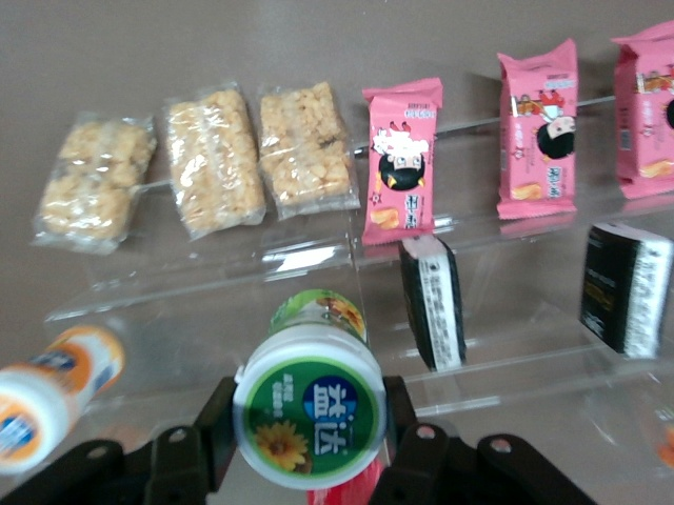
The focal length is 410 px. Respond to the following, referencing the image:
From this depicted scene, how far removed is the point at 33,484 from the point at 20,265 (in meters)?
0.37

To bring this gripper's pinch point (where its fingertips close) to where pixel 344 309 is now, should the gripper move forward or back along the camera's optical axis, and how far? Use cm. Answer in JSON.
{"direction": "forward", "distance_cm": 4.9}

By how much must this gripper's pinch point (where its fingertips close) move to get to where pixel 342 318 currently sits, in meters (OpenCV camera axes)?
(0.010, -0.023, 0.032)

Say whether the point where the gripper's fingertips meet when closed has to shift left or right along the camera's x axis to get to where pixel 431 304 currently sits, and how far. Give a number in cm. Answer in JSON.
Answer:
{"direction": "right", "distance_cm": 6.2}

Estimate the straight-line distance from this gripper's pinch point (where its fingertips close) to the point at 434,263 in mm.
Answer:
110

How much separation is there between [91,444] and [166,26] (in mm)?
346

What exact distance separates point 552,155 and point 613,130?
10.9cm

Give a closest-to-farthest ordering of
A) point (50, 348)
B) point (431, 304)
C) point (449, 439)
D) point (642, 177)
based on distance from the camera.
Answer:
1. point (449, 439)
2. point (431, 304)
3. point (50, 348)
4. point (642, 177)

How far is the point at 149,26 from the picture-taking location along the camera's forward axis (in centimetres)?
33.7

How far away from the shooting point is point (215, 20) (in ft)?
1.10

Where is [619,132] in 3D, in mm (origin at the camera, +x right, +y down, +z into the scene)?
(219, -95, 316)

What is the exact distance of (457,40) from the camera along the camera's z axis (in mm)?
341

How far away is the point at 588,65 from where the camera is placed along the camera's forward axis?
34.5 centimetres

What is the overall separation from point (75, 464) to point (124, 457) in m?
0.01

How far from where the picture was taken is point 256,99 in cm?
34.7

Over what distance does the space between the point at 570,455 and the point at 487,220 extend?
0.27 meters

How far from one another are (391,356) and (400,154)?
0.653 feet

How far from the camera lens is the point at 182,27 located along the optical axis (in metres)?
0.34

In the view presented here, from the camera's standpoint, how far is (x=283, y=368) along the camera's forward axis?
136 mm

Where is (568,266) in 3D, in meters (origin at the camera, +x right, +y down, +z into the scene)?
(0.214, 0.013, 0.380)

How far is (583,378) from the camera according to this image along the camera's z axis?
40.4cm

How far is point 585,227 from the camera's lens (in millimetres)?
373

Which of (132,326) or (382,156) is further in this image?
(132,326)

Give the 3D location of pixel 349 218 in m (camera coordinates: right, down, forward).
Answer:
(0.007, -0.031, 0.362)

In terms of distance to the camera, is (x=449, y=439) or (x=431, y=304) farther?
(x=431, y=304)

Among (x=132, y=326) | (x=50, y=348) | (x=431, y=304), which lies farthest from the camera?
(x=132, y=326)

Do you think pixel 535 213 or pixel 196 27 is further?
pixel 196 27
